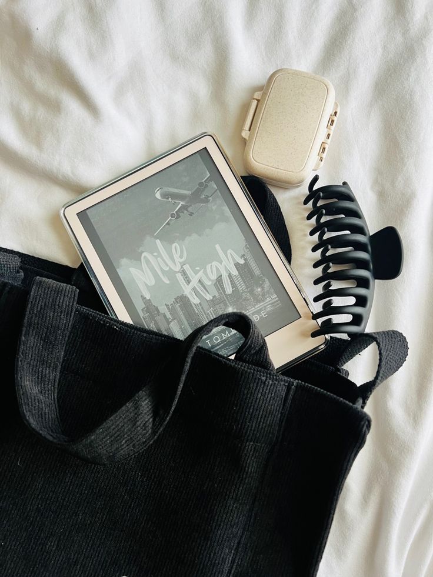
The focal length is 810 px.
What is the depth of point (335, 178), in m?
0.571
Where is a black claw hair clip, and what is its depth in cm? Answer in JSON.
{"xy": [348, 257], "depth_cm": 52.5}
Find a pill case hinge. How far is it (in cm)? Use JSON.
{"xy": [327, 137], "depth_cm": 55.9}
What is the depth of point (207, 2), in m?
0.574
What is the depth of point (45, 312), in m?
0.477
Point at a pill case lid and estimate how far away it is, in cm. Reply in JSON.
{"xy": [289, 127], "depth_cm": 55.2}
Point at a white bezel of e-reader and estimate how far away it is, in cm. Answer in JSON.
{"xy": [279, 339], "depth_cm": 53.2}
